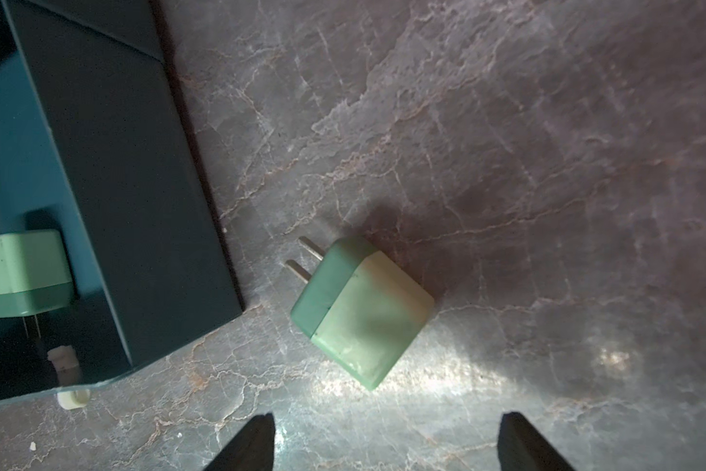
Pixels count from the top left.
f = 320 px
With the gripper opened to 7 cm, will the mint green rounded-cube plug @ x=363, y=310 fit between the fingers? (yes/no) yes
